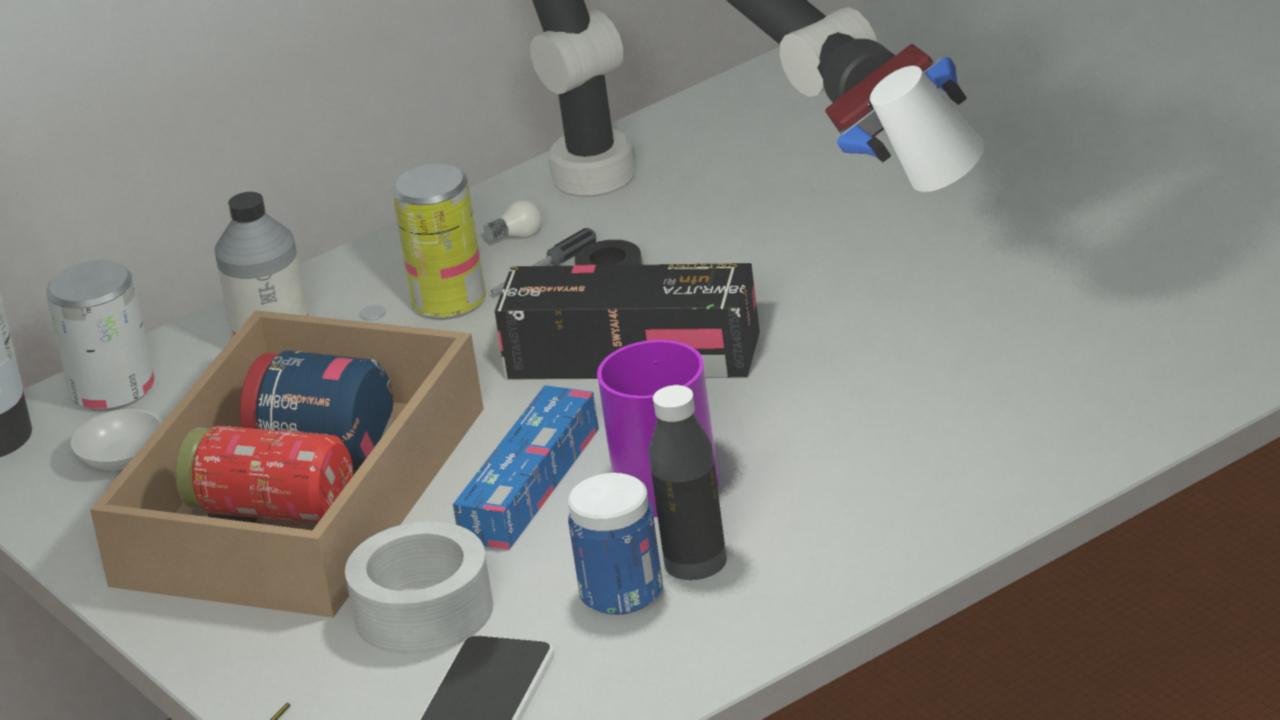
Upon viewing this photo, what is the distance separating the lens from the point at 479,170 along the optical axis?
410.9cm

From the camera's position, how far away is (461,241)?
136.29 inches

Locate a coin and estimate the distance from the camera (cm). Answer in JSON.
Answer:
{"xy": [372, 312], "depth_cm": 351.9}

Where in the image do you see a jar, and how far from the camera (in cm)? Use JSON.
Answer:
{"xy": [262, 472], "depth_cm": 316.7}

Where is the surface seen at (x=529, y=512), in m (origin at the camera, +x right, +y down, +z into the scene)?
(-0.088, 0.121, 3.213)

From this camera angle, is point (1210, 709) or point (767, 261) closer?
point (767, 261)

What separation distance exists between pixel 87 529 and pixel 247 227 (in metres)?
0.31

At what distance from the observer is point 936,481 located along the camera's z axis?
10.493 feet

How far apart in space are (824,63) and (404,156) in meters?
0.79

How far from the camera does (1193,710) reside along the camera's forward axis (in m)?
3.95

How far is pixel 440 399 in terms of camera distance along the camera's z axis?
10.776 ft

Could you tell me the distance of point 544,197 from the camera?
365.9cm

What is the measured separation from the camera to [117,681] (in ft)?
13.39

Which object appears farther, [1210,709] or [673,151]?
[1210,709]

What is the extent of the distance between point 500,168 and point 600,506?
3.665ft

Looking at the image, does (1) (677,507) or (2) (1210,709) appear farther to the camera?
(2) (1210,709)

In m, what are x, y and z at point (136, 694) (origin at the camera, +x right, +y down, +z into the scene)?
(-0.512, 0.340, 4.102)

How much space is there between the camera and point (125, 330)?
3404mm

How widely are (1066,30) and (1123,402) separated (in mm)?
648
